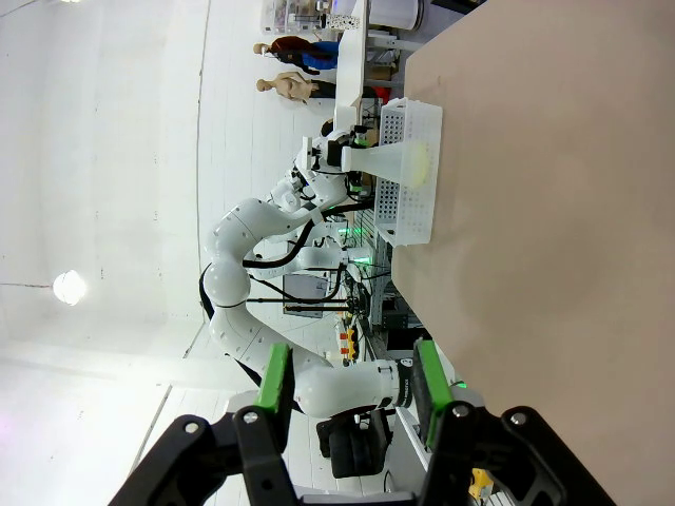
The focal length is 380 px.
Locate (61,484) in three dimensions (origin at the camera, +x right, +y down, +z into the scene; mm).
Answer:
(-1883, 1530, 1751)

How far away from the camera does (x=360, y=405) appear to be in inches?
33.47

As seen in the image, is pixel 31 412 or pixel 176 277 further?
pixel 176 277

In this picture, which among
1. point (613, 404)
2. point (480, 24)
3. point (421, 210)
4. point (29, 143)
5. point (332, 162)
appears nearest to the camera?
point (613, 404)

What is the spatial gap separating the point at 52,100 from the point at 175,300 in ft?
9.276

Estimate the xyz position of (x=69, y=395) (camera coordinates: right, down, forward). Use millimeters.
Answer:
(-2370, 1202, 2596)

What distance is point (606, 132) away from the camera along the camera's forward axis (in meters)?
0.273

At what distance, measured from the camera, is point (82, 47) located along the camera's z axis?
10.170ft

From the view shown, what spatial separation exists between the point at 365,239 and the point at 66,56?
157.88 inches

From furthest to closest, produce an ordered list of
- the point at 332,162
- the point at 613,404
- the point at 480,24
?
the point at 332,162 → the point at 480,24 → the point at 613,404

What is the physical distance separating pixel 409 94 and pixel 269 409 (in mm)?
905

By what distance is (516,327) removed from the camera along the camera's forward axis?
17.01 inches

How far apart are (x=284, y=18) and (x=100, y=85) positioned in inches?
83.75

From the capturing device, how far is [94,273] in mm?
3844

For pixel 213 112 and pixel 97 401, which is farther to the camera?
pixel 213 112

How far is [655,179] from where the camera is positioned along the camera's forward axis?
221mm

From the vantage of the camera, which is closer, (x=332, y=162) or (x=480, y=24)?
(x=480, y=24)

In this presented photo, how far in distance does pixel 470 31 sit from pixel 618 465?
62.5cm

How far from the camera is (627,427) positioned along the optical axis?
0.763 ft

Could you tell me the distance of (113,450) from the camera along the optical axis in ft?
7.256

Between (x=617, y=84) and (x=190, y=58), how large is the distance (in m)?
4.147

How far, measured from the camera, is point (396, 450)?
1156mm

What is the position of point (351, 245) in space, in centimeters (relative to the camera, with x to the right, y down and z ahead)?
(7.8, -8.7, 243.2)
